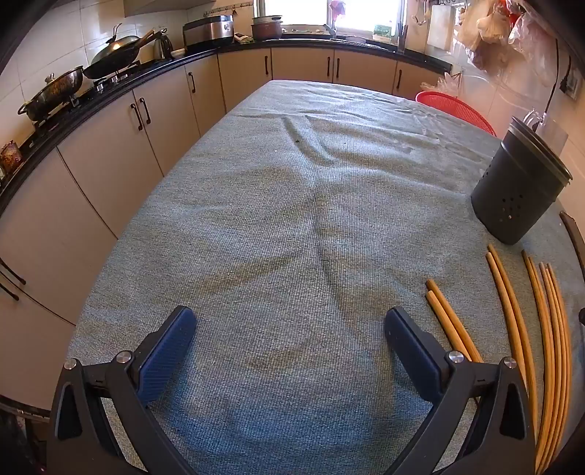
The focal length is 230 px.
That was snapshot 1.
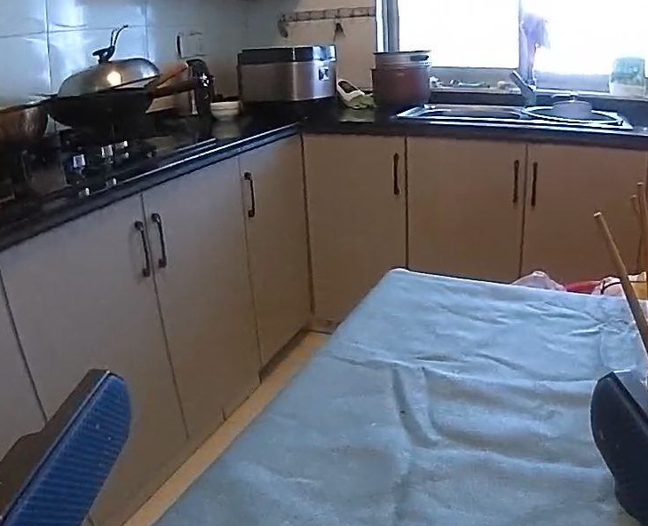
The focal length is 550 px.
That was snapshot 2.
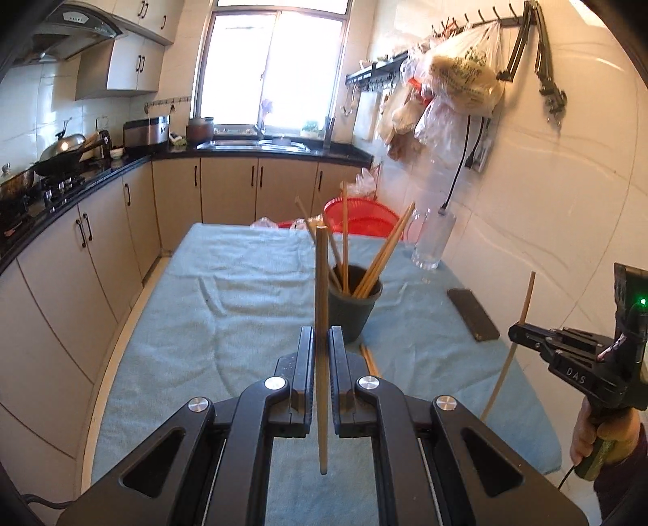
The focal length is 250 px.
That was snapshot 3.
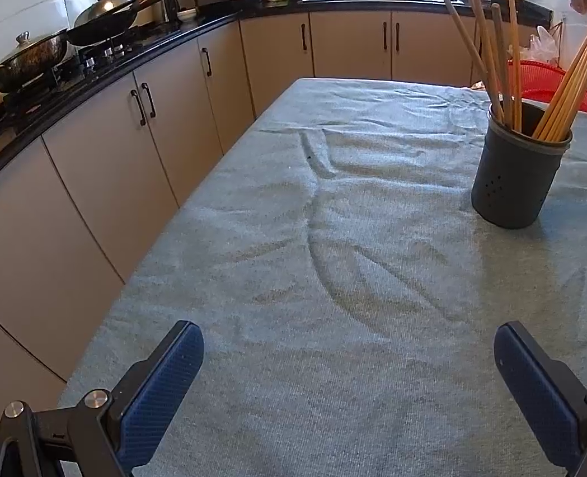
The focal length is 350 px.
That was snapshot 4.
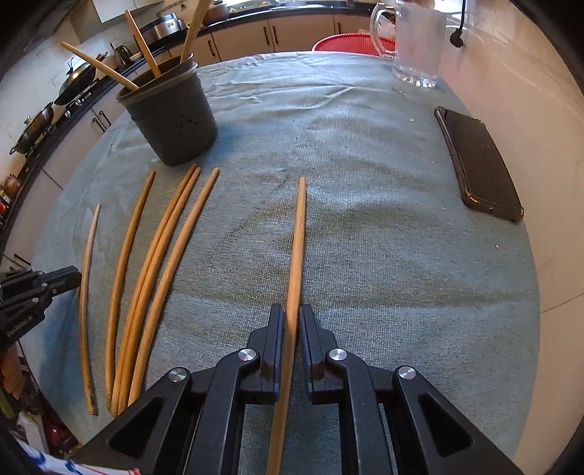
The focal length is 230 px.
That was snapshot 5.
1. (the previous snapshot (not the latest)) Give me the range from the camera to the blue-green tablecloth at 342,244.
29.4 centimetres
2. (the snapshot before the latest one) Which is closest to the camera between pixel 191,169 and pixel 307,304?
Pixel 307,304
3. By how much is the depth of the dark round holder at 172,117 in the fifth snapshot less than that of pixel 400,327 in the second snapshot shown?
44.6 centimetres
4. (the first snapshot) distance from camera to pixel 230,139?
21.7 centimetres
